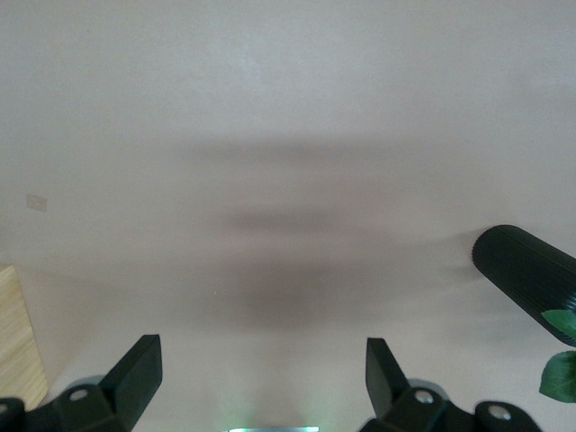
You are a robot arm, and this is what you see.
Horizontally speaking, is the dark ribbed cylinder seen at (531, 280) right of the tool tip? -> Yes
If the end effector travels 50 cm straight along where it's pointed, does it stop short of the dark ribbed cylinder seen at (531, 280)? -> No
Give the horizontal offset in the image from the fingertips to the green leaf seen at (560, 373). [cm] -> It's 29.0 cm right.
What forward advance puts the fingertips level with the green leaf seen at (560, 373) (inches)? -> Close to 6.9 in.
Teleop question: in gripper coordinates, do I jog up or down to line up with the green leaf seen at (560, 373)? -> In the end effector's frame, pointing straight at the green leaf seen at (560, 373) requires the gripper to move down.
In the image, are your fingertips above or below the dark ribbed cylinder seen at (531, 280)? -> In the image, the fingertips are below the dark ribbed cylinder seen at (531, 280).
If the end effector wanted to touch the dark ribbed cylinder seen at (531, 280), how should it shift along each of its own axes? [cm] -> Go 32.5 cm right, 5.4 cm down and 27.5 cm forward.
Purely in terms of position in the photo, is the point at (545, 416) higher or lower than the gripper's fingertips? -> In the photo, the point at (545, 416) appears lower than the gripper's fingertips.
